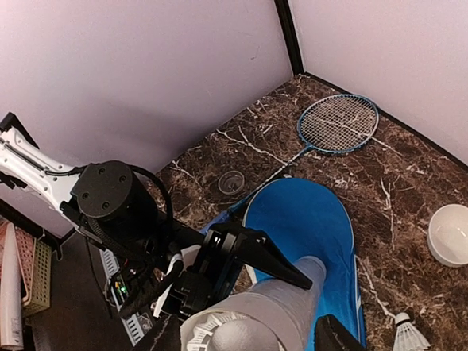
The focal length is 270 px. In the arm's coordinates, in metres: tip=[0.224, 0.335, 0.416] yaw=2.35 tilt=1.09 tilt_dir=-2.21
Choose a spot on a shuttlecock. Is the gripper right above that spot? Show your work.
Shuttlecock: pixel (410, 343)
Spot straight below the gripper: (267, 336)
Offset right in the image: about 0.164 m
Offset up in the image: about -0.016 m
Image right, in the arm's axes = (cos(yaw), sin(yaw)) = (cos(2.35), sin(2.35)) = (-0.703, 0.711)
Image up, in the arm's axes = (-sin(yaw), cos(yaw)) = (-0.711, -0.703)
Move = offset right * image right + offset up * image up = 0.164 * (-0.703, 0.711) + (-0.016) * (-0.711, -0.703) = (-0.104, 0.128) m
New position = tip + move = (0.224, 0.335) + (-0.104, 0.128) = (0.120, 0.463) m
Length of the move = sqrt((-0.104)^2 + 0.128^2) = 0.165 m
Lined up (within 0.02 m)? 0.165 >= 0.02, so no
